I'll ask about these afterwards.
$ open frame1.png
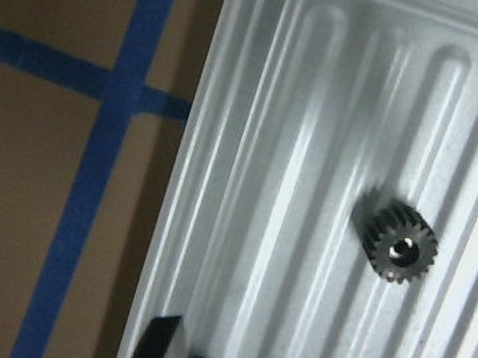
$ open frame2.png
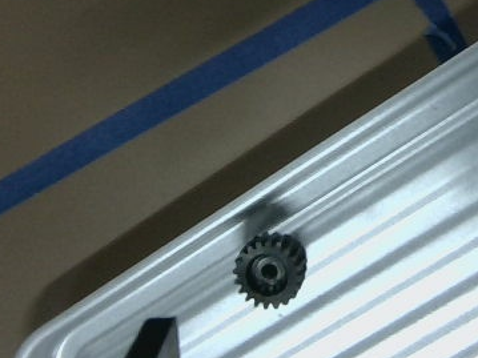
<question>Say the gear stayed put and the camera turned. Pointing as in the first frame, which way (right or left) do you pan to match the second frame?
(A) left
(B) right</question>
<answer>(B) right</answer>
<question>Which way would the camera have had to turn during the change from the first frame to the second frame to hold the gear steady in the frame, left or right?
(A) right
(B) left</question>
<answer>(B) left</answer>
